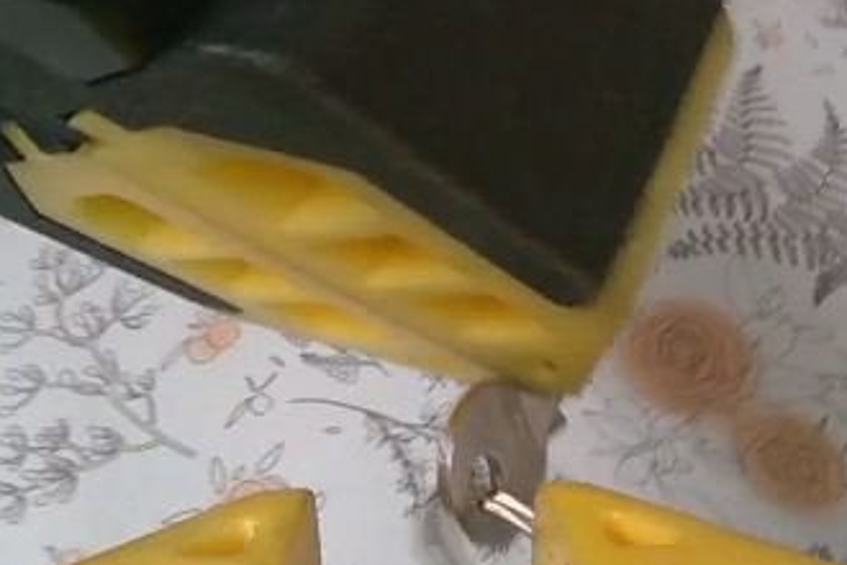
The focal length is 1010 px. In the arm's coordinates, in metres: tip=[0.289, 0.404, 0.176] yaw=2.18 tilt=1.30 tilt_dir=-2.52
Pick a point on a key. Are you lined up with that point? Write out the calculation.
Key: pixel (491, 455)
Spot straight below the gripper: (428, 532)
Error right in the picture ≈ 0.006 m
Error up in the picture ≈ 0.009 m
Picture right, in the arm's axes = (cos(yaw), sin(yaw)) = (cos(2.18), sin(2.18)) = (-0.572, 0.820)
Picture up, in the arm's axes = (-sin(yaw), cos(yaw)) = (-0.820, -0.572)
Move = error right × picture right + error up × picture up = 0.006 × (-0.572, 0.820) + 0.009 × (-0.820, -0.572) = (-0.011, 0.000) m
New position = tip + move = (0.289, 0.404) + (-0.011, 0.000) = (0.278, 0.404) m
Distance to move = √((-0.011)² + 0.000²) = 0.011 m
Lined up (within 0.02 m)? 0.011 < 0.02, so yes
